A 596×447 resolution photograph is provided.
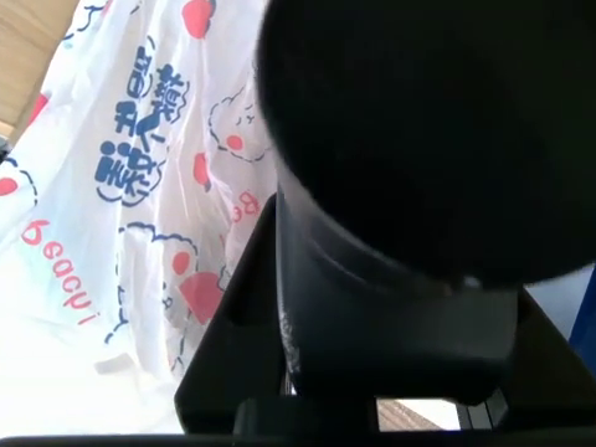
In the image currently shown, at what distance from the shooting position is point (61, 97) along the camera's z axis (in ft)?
0.83

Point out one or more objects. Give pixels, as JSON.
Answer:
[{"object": "shopping bag", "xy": [114, 186]}, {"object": "bottle", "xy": [461, 137]}]

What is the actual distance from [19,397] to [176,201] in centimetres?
15.5

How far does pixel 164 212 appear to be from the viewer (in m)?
0.31

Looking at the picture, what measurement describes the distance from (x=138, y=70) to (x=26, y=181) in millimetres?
97

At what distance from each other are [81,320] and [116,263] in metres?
0.04

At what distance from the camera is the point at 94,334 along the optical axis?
0.28 metres

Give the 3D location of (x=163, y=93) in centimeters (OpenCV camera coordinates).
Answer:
(-9.2, -8.9, 28.2)

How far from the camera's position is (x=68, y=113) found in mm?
253

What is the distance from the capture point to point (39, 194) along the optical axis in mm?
248

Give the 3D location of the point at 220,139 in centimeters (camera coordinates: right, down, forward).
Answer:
(-5.7, -6.2, 30.3)

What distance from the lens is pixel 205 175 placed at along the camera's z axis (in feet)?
1.01

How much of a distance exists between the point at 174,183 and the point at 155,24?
107mm

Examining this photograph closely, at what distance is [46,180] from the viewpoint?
0.819ft

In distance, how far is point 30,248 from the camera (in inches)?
10.02
